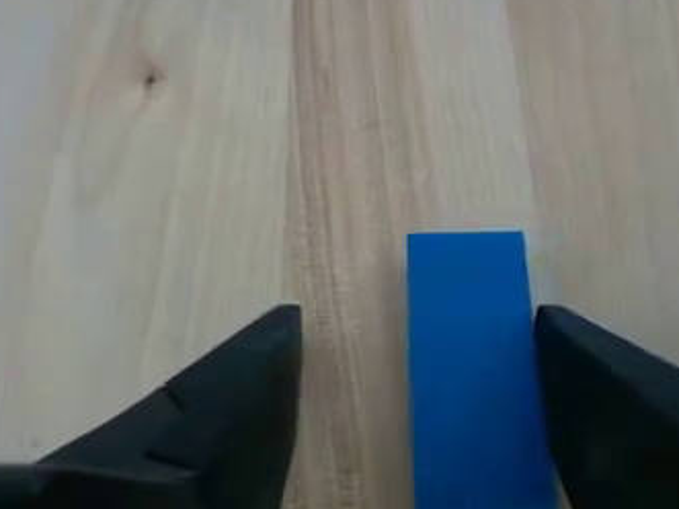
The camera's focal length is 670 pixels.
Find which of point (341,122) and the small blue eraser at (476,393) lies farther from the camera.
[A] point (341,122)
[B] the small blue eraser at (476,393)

[A] point (341,122)

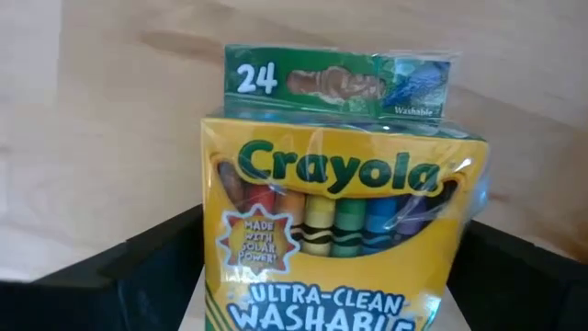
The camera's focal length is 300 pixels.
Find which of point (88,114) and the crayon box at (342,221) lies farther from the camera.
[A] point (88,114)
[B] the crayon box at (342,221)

[A] point (88,114)

